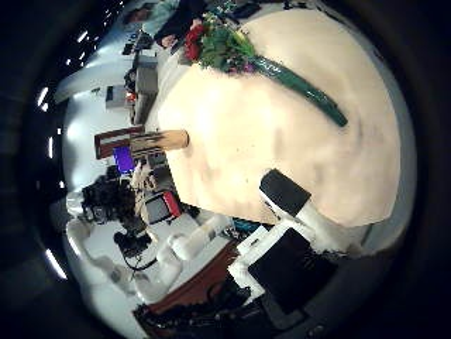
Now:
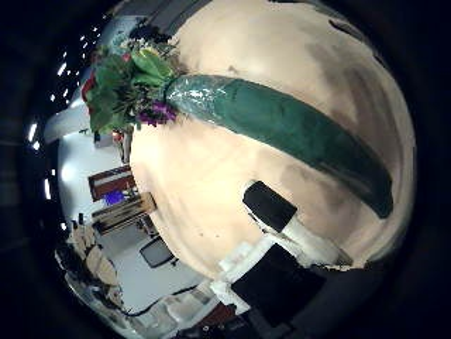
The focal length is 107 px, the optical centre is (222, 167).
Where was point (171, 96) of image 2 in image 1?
[259, 63]
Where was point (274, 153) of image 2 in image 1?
[293, 95]
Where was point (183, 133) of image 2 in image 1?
[247, 82]
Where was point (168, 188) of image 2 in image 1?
[217, 118]
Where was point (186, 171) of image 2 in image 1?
[243, 102]
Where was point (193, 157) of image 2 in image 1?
[251, 94]
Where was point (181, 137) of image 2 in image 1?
[244, 84]
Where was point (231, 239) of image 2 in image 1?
[264, 144]
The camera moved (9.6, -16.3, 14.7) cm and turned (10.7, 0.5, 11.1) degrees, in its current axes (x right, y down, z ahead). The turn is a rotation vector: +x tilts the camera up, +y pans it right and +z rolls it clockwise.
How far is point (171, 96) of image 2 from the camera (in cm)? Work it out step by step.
In image 1: (259, 63)
Lens distortion: too large to triangulate
Depth by eye ~ 9.1 cm
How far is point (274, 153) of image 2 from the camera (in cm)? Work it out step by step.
In image 1: (293, 95)
Lens distortion: too large to triangulate
Depth by eye ~ 10.1 cm
